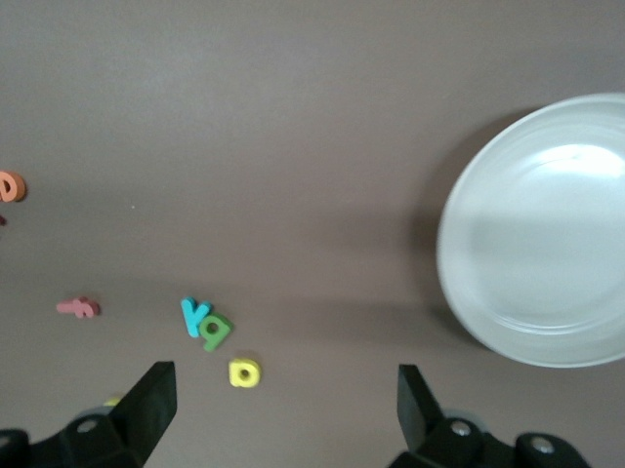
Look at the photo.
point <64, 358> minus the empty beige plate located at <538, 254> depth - 0.06 metres
